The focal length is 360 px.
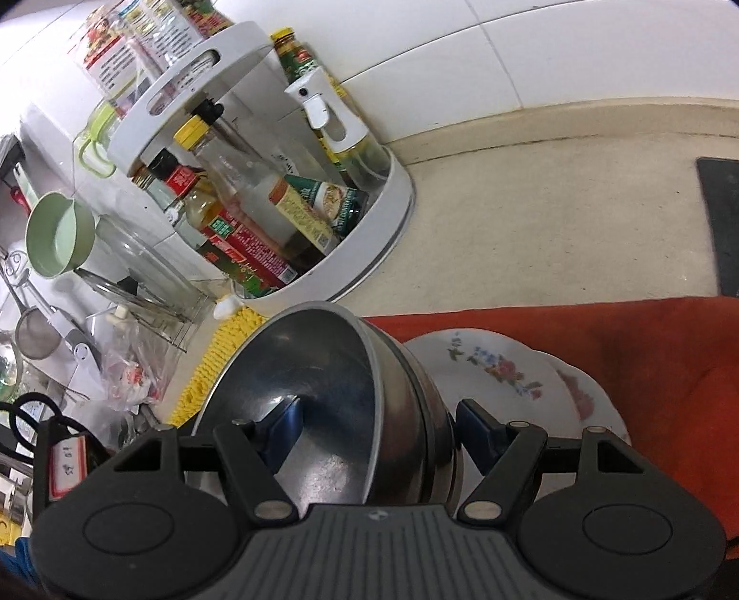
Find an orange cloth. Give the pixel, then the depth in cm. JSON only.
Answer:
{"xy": [662, 363], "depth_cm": 17.4}

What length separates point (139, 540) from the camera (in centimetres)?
4.0

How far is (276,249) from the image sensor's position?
41.0cm

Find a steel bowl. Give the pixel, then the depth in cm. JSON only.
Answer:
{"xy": [321, 397], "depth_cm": 16.5}

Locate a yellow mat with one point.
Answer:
(221, 363)

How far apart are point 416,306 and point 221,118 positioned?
343 millimetres

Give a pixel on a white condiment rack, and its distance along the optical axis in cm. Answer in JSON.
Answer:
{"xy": [382, 229], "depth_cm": 40.7}

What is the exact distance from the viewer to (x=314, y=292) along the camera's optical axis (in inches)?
16.19

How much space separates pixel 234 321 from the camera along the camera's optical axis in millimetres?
521

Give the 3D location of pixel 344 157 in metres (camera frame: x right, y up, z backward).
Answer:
(-0.032, 0.177, -0.419)

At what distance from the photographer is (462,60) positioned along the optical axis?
360mm

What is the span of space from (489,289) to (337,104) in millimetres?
268

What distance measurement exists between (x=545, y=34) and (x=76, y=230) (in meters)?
0.759

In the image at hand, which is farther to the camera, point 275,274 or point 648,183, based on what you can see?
point 275,274

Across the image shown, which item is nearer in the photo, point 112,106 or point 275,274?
point 112,106

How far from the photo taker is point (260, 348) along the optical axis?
0.578 feet

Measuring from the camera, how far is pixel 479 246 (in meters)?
0.347

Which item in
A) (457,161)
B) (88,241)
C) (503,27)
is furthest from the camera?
(88,241)

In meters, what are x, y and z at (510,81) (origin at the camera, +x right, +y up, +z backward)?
(0.170, 0.271, -0.355)

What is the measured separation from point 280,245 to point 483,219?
0.762ft

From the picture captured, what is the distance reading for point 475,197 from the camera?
0.397m

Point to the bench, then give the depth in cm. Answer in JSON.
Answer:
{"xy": [542, 219], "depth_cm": 31.7}
